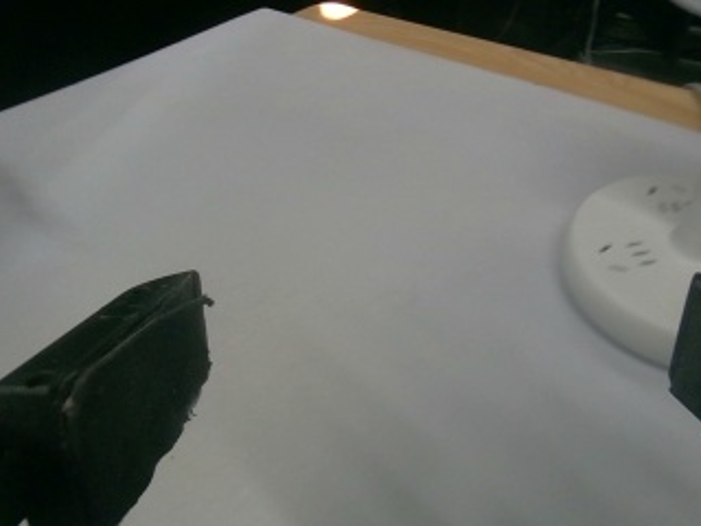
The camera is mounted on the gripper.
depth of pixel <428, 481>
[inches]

7.5 in

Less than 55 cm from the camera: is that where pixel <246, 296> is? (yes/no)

Yes

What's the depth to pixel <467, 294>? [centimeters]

25.2 cm

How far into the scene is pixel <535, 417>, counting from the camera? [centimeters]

20.0 cm

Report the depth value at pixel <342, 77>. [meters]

0.450 m

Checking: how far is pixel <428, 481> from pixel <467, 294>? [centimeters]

9.9 cm

